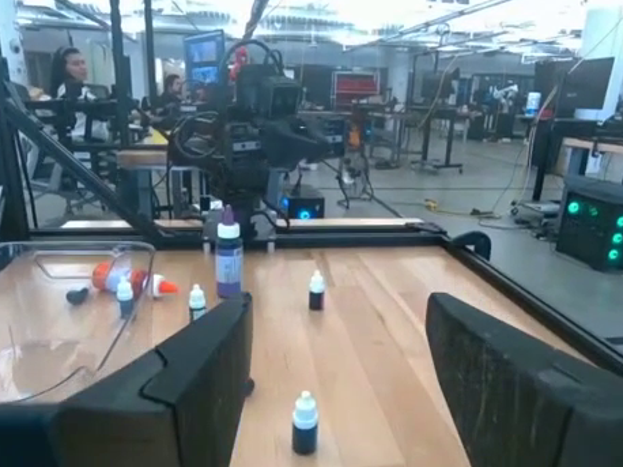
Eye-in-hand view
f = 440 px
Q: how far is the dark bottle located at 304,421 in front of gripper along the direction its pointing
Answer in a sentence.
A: Ignoring sideways offset, the dark bottle located at 304,421 is ahead of the fingertips along the approach axis by 15.7 centimeters.
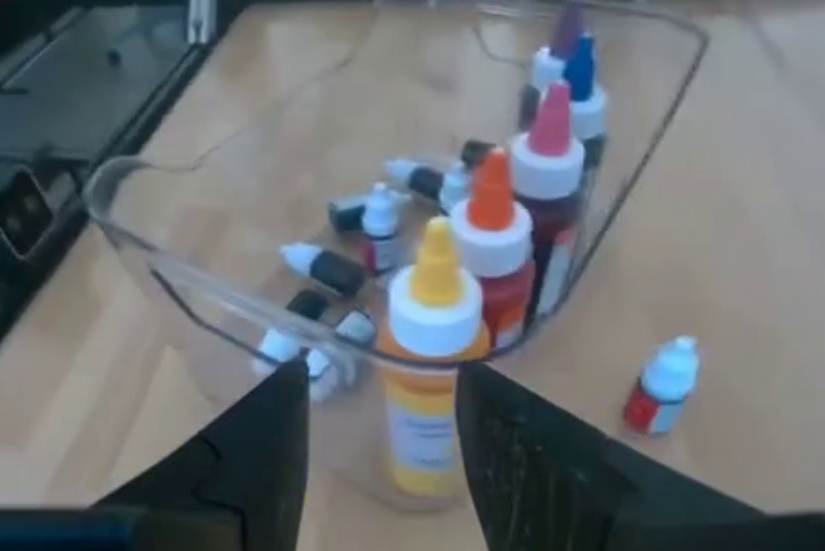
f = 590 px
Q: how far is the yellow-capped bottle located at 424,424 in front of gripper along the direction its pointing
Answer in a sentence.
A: Ignoring sideways offset, the yellow-capped bottle located at 424,424 is ahead of the fingertips along the approach axis by 6.0 centimeters.
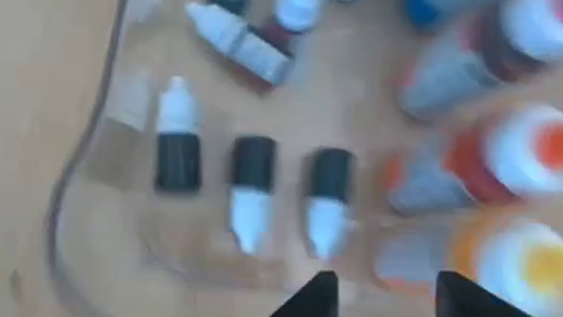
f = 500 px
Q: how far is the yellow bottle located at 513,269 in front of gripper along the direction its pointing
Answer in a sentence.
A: Ignoring sideways offset, the yellow bottle located at 513,269 is ahead of the fingertips along the approach axis by 3.7 centimeters.
